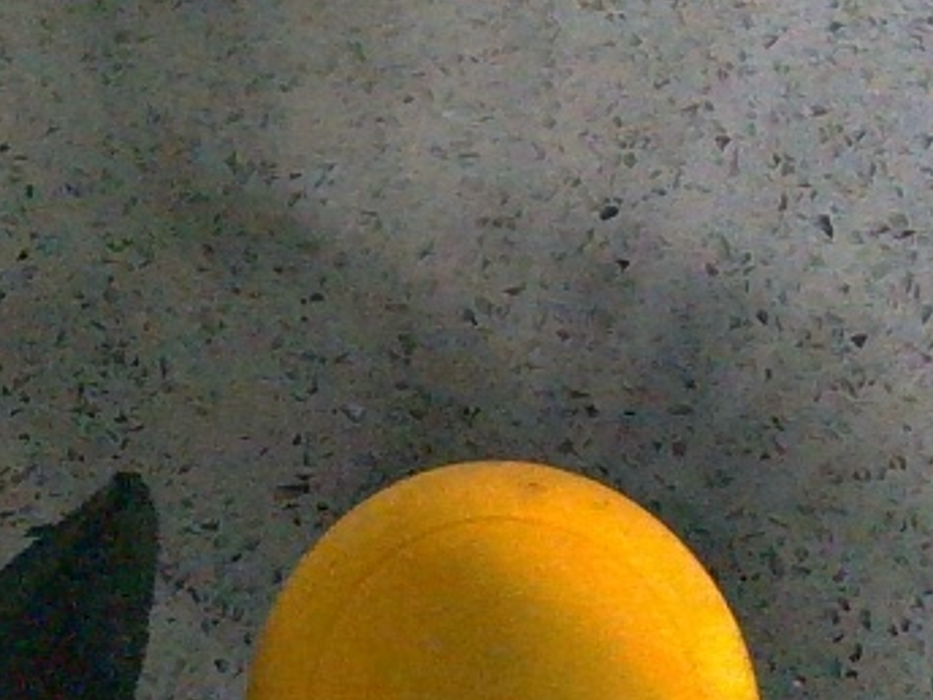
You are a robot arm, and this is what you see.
(1) Give the horizontal offset in the image from the fingertips to the yellow button at (505, 693). I need it in meters.
Solution: Roughly 0.004 m left for the yellow button at (505, 693).
